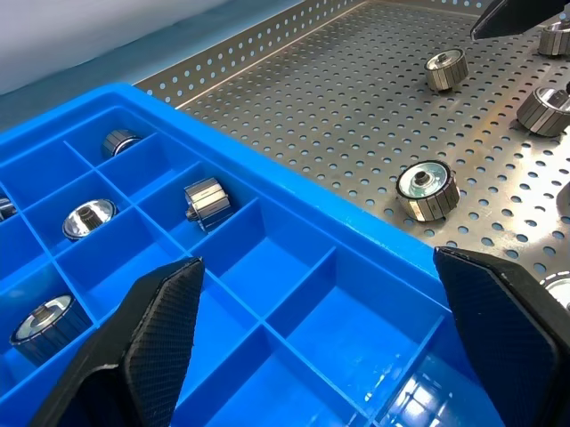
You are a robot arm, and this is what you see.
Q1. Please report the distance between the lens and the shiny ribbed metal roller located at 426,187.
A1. 24.1cm.

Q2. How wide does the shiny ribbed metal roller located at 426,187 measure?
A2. 3.9cm.

